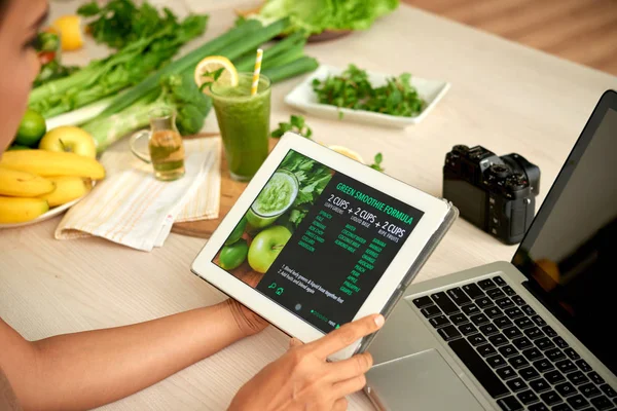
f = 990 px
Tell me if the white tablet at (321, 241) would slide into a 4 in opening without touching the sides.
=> No.
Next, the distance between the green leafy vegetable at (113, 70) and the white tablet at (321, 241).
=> 24.0 in or so.
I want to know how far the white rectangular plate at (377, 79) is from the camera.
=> About 54.5 in from the camera.
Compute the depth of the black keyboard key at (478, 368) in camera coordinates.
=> Maybe 36.6 in.
